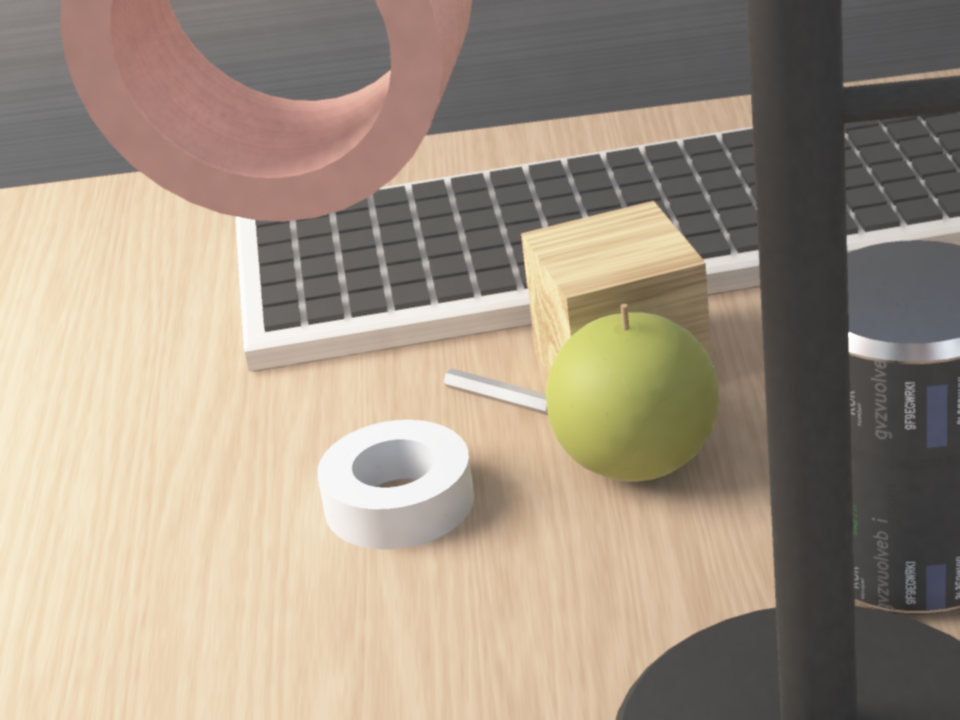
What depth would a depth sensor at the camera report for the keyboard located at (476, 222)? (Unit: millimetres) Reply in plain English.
Relative to the camera, the keyboard located at (476, 222) sits at a depth of 939 mm.
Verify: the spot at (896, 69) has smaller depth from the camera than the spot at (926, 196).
No
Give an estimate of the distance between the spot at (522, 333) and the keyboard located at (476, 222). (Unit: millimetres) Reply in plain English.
In the real scene, the spot at (522, 333) and the keyboard located at (476, 222) are separated by 78 mm, point to point.
